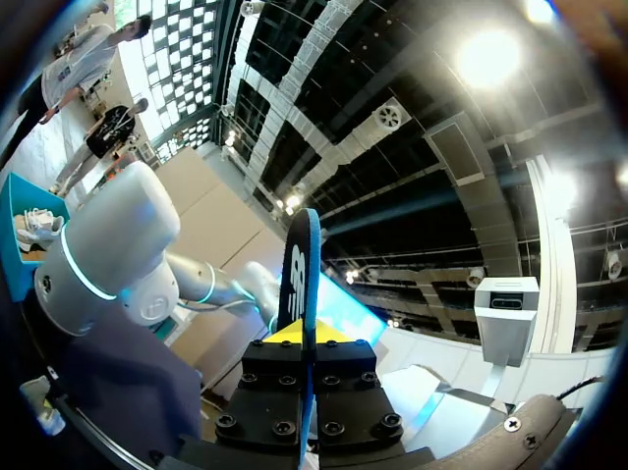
Point (x=261, y=76) has a depth from the camera of 4.1 metres.
From the look of it, point (x=290, y=170) is 6.4 metres from the camera.
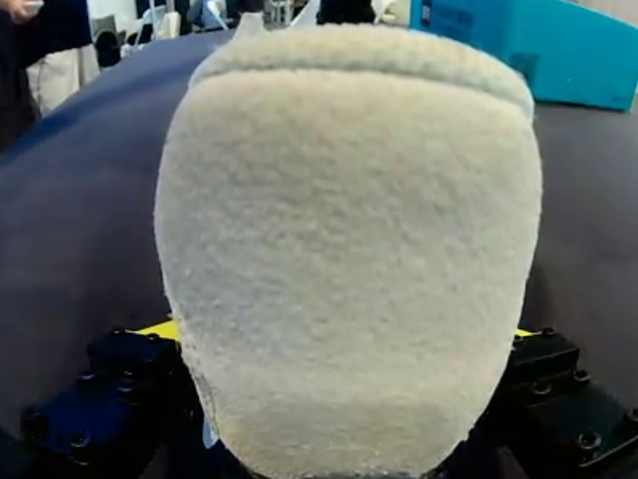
Point (x=605, y=347) has a depth from the camera of 0.1 metres.
From the look of it, point (x=84, y=50) is 0.9 metres from the camera.
